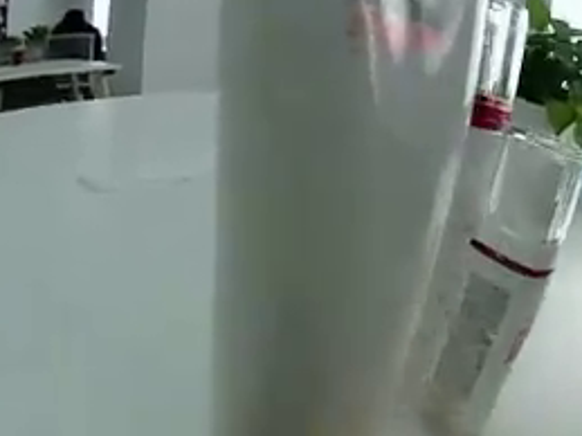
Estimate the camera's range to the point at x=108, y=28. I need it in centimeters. It's about 282.1 cm away.
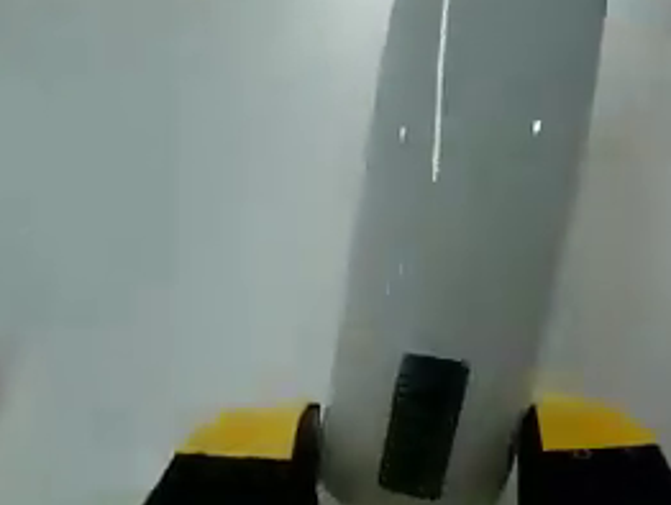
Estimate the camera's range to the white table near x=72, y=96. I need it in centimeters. It's about 24.1 cm away.
